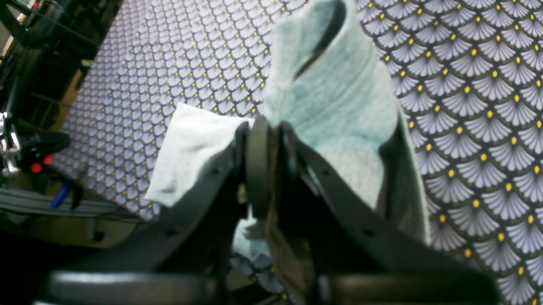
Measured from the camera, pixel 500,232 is 17 cm away.
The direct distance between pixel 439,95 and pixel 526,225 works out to 12 cm.
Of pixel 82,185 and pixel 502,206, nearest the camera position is pixel 502,206.
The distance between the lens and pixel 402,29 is 25 cm.
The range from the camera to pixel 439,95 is 22 cm.
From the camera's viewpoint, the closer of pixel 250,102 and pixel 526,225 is pixel 526,225.
